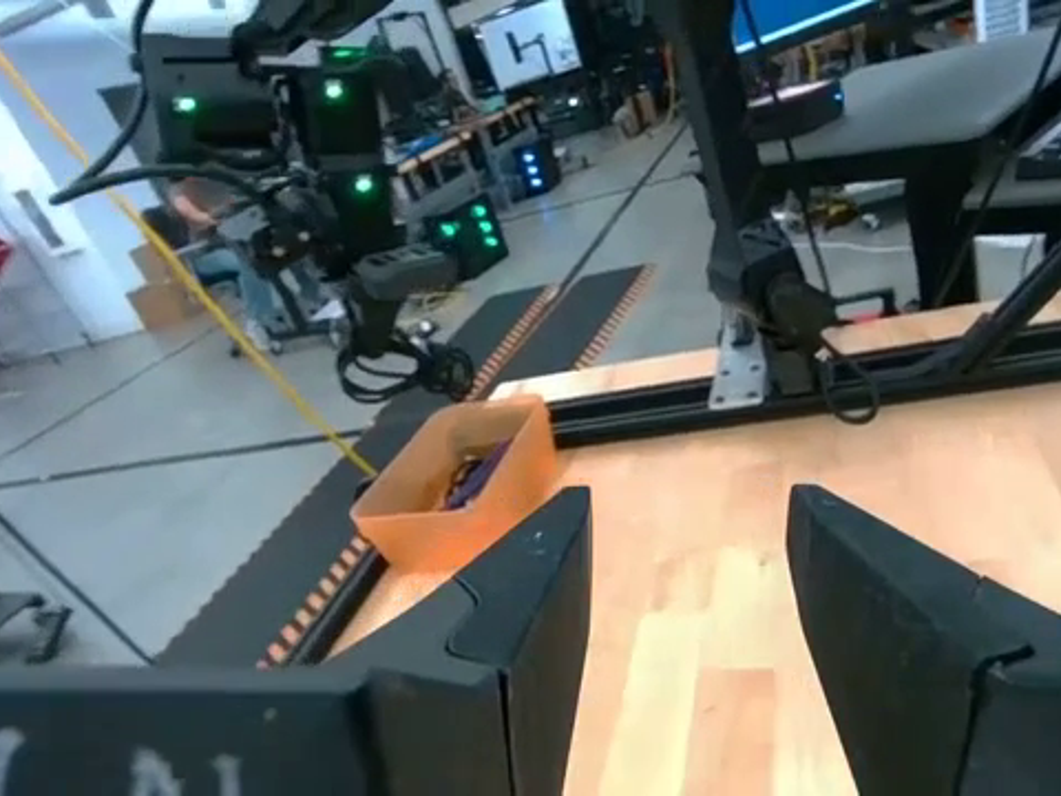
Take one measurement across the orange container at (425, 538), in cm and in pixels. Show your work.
Physical size ≈ 19.9 cm
Opposite edges: (386, 559), (543, 403)
Size in the image = √((543 − 386)² + (559 − 403)²) = 221 px
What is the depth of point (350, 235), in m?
0.481
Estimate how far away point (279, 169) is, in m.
0.462
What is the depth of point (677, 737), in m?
0.401
